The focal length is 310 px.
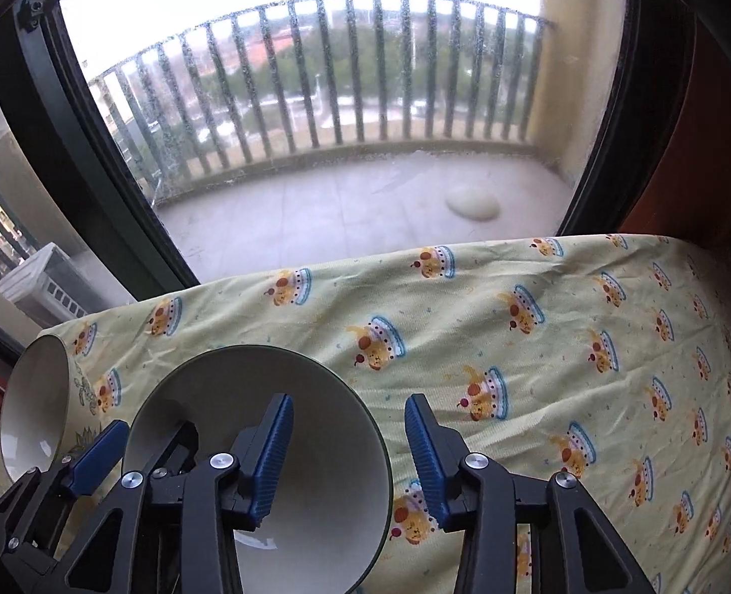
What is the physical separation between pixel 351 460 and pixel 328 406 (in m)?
0.026

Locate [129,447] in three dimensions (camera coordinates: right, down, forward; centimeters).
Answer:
(-11.3, 7.0, 10.3)

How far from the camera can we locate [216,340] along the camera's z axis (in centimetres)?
21.2

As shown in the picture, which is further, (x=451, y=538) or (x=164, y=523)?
(x=451, y=538)

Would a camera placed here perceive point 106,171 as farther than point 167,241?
No

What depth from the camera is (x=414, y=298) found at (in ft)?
0.755

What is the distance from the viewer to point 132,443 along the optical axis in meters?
0.105

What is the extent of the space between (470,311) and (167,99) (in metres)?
0.417

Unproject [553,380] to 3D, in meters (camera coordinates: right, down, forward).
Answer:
(0.136, 0.056, 0.186)

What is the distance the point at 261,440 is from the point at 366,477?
4.7 cm

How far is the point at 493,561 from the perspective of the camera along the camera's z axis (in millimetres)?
43

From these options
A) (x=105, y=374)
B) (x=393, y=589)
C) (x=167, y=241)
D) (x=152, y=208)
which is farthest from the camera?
(x=167, y=241)

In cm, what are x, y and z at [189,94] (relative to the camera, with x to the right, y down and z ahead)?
(-22.6, -27.7, 29.6)

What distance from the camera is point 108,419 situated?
0.175m

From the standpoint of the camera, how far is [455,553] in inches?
4.99

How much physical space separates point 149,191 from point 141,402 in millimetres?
334

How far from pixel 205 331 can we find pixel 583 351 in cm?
29.7

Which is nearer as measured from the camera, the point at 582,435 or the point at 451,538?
the point at 451,538

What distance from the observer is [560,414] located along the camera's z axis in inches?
6.74

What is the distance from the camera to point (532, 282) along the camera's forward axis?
231 mm

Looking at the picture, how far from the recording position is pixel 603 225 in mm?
443

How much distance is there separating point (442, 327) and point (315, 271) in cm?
10.8

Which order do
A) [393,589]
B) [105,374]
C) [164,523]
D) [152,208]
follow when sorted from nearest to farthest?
1. [164,523]
2. [393,589]
3. [105,374]
4. [152,208]
